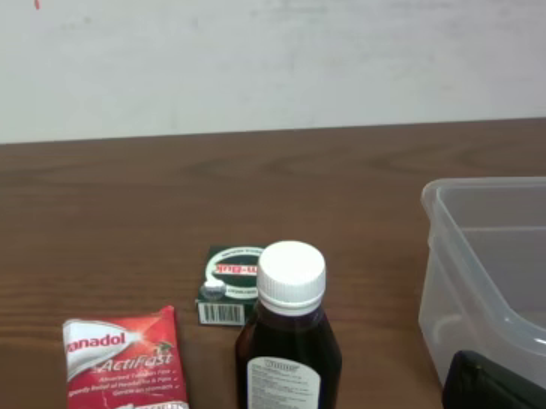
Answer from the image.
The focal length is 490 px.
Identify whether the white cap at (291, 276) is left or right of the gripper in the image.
right

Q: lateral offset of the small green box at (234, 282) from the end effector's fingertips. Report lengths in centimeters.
right 2.2

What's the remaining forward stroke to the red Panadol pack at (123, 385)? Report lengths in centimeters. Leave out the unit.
11.4

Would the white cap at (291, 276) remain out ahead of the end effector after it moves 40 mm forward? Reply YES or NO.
YES.

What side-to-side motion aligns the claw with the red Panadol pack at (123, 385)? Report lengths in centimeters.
left 4.0

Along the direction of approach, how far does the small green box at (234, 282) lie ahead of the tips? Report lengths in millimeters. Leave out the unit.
204

